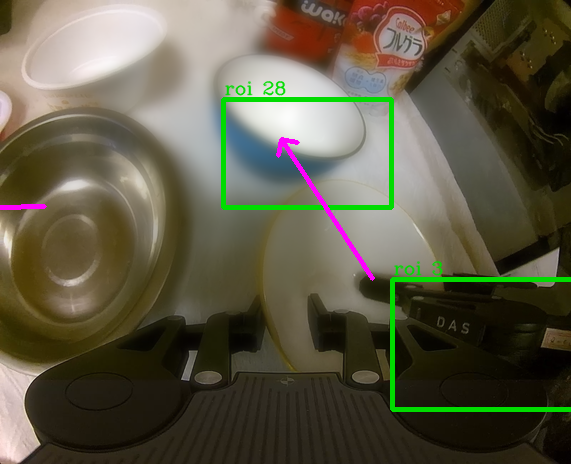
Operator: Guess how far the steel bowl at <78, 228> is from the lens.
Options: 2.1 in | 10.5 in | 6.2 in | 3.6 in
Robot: 6.2 in
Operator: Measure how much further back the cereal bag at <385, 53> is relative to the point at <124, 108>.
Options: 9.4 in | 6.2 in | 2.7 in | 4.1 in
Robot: 2.7 in
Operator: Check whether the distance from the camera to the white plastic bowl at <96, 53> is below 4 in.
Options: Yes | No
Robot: No
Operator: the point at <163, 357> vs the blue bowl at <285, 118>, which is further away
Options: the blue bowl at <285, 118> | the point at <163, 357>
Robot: the blue bowl at <285, 118>
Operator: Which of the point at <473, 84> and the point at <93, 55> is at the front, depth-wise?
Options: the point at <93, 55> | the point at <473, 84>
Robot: the point at <93, 55>
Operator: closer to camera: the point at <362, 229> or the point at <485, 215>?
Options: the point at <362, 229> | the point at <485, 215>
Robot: the point at <362, 229>
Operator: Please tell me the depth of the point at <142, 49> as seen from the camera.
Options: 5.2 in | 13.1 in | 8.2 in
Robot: 8.2 in
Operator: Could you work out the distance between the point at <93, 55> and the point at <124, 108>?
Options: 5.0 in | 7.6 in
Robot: 5.0 in
